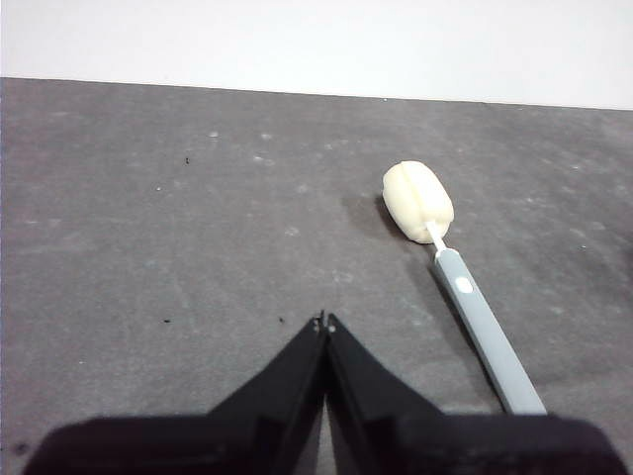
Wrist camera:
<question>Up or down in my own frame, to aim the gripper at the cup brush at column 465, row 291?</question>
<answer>down</answer>
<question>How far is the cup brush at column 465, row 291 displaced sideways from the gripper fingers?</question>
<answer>right 10.1cm</answer>
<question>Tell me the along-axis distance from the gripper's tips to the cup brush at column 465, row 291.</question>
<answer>17.2cm</answer>
